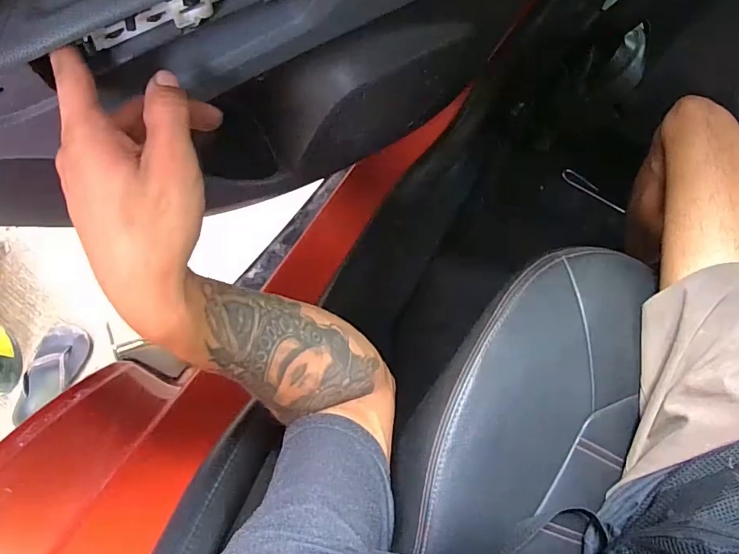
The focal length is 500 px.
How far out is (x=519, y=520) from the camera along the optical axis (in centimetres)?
37.1

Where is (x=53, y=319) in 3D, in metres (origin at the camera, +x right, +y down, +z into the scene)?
(-0.654, 0.103, 0.872)

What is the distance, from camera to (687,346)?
37.0 centimetres

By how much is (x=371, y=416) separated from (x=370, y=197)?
0.372m

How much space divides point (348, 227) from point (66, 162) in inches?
18.78

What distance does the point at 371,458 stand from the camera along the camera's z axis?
12.10 inches

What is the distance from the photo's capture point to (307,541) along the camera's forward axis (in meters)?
0.234

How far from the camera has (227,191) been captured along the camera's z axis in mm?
476

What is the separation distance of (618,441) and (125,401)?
1.468 ft

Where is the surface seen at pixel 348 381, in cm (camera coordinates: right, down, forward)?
(-1.5, 7.3, 34.0)

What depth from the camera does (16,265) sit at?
33.73 inches

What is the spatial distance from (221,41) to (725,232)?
0.445 metres

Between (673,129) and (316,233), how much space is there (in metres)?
0.458

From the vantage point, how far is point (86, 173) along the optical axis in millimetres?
181

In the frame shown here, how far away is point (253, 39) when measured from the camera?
9.80 inches

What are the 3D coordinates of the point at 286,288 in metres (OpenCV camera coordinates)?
(-0.102, 0.015, 0.606)

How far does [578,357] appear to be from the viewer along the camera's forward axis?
404 millimetres

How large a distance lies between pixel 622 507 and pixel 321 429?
0.923 ft
